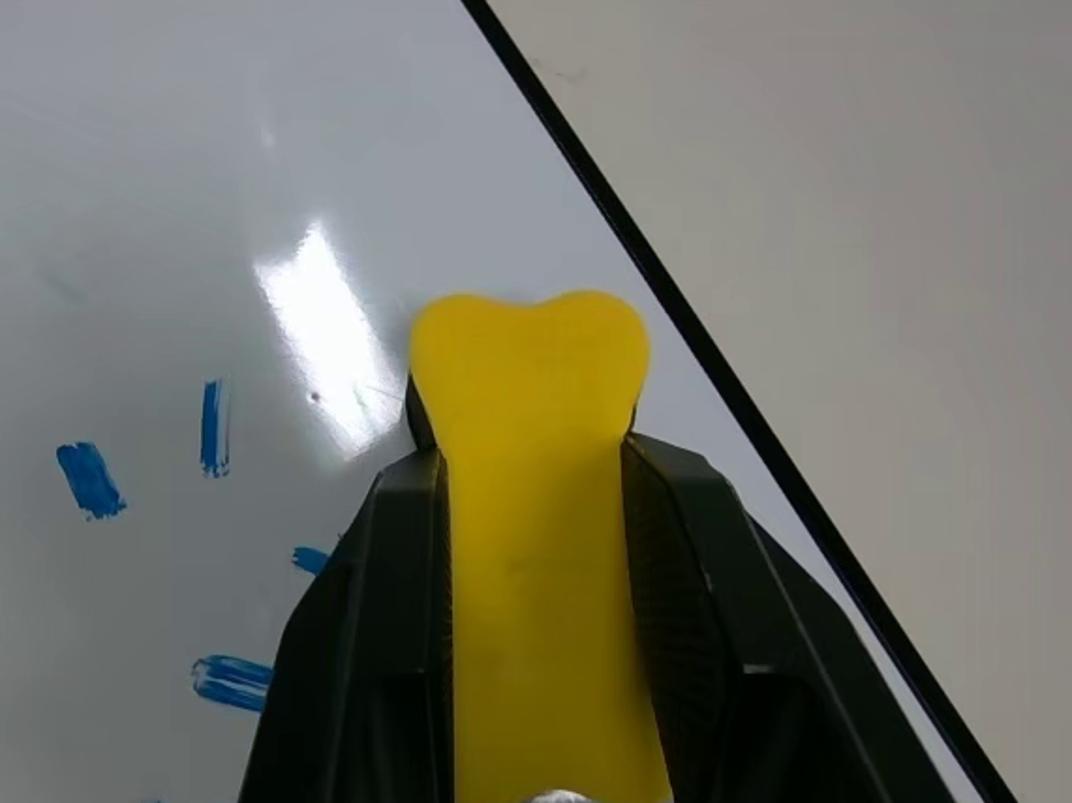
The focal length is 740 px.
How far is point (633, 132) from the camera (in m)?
0.12
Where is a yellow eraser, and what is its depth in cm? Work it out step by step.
Location: (528, 389)
Endpoints: (527, 306), (550, 788)
Size in the image = √((550 − 527)² + (788 − 306)²) = 483 px
Real size ≈ 5.9 cm
Depth = focal length × real size ÷ size in the image = 740 × 5.9 ÷ 483 = 9.0 cm
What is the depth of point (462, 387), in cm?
9.7
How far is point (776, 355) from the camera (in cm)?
11.5
